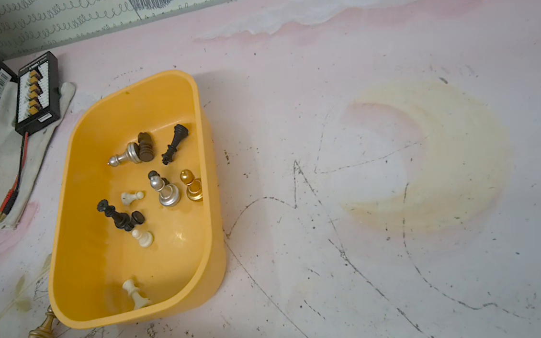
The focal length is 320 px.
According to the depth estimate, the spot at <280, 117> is 371 mm from the camera.
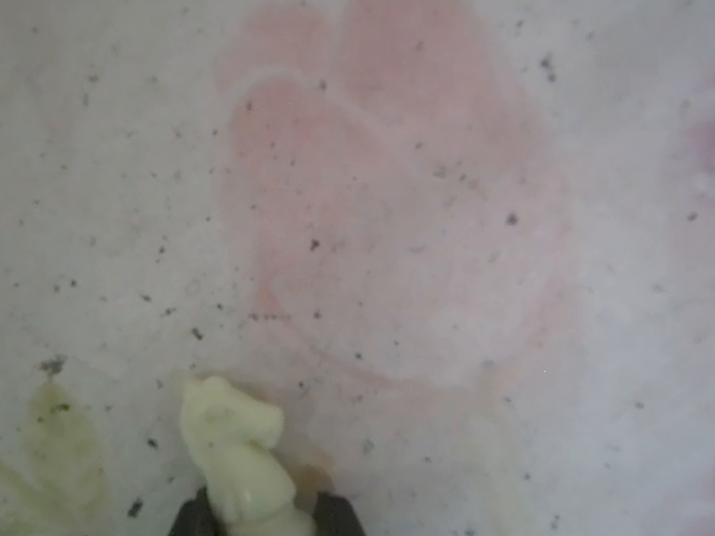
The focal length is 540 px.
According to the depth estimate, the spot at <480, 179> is 91 mm from the camera.
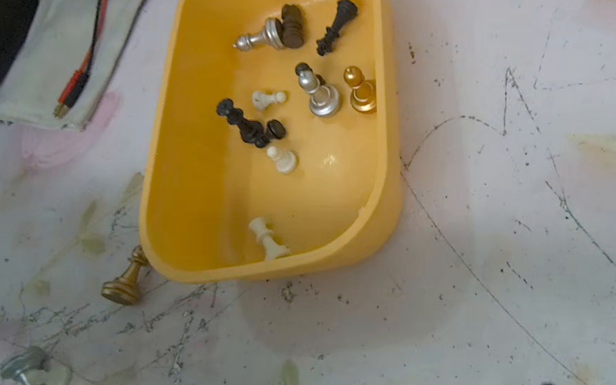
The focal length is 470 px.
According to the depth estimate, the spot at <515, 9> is 321 mm from the camera.
